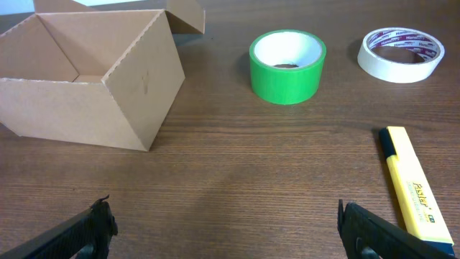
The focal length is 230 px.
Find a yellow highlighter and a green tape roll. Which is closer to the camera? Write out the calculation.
Yellow highlighter: at (424, 220), depth ≈ 17.7 cm
Green tape roll: at (284, 47), depth ≈ 31.8 cm
Depths: 17.7 < 31.8
Closer to the camera: yellow highlighter
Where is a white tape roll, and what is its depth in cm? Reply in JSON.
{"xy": [392, 71], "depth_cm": 28.4}
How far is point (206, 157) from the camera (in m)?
0.255
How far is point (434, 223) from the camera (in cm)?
17.5
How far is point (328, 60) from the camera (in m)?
0.336
